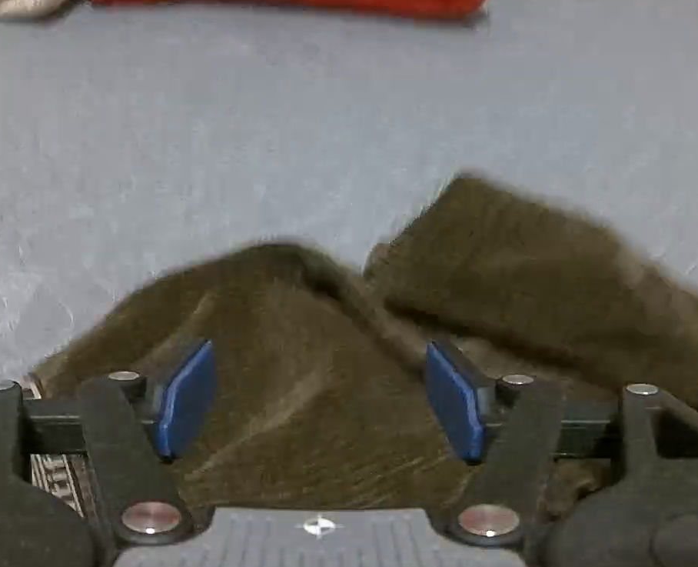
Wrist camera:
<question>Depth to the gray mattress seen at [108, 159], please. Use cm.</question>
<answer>55.3 cm</answer>
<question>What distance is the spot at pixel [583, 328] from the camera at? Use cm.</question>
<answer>37.0 cm</answer>
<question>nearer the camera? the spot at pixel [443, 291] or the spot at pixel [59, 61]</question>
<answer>the spot at pixel [443, 291]</answer>
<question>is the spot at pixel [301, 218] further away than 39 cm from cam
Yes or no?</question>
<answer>yes</answer>
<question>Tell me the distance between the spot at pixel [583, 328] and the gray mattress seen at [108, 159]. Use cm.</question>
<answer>47.8 cm</answer>
